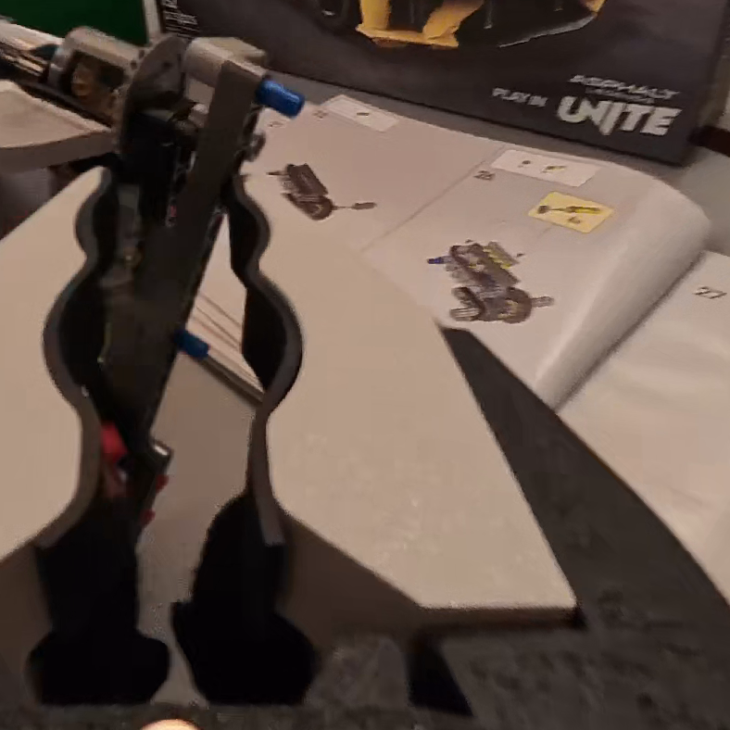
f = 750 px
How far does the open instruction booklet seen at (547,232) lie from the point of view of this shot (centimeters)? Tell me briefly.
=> Depth: 36.7cm.
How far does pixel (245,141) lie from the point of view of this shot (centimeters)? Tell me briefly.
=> Depth: 13.8cm.
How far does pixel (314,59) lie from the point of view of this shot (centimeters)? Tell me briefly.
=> Depth: 49.7cm.
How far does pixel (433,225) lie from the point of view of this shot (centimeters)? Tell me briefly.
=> Depth: 39.1cm.
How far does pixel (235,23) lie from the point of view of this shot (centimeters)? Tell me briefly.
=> Depth: 50.9cm.
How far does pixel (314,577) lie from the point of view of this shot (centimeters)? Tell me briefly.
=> Depth: 7.3cm.
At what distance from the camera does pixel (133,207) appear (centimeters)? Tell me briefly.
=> Roughly 14.8cm.
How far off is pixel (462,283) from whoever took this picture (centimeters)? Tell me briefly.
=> Depth: 35.9cm.
